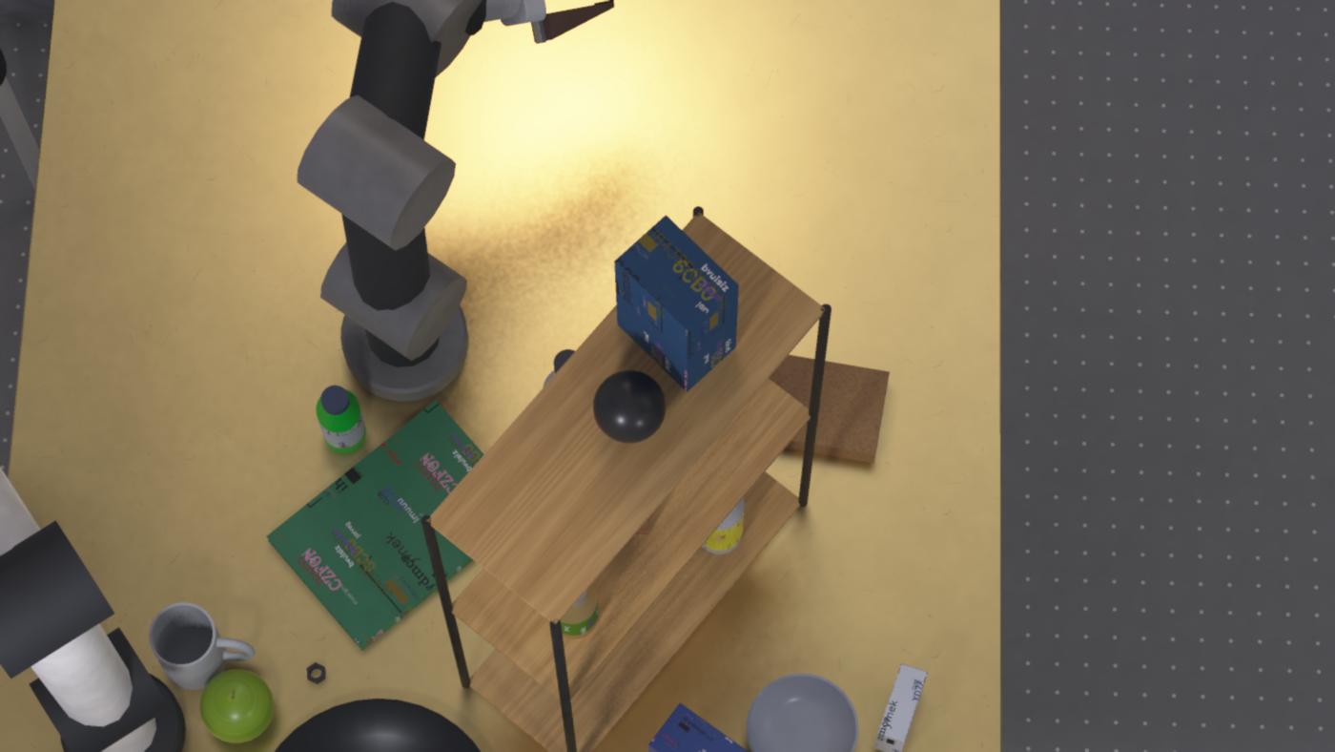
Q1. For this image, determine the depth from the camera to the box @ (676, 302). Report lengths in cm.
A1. around 302 cm

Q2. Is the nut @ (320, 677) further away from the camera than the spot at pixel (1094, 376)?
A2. no

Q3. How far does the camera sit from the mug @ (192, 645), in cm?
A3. around 373 cm

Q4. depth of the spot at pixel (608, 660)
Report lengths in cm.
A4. around 372 cm

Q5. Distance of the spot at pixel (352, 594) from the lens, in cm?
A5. around 374 cm

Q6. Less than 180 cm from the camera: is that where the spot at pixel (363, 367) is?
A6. no

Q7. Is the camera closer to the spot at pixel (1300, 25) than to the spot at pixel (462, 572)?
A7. no

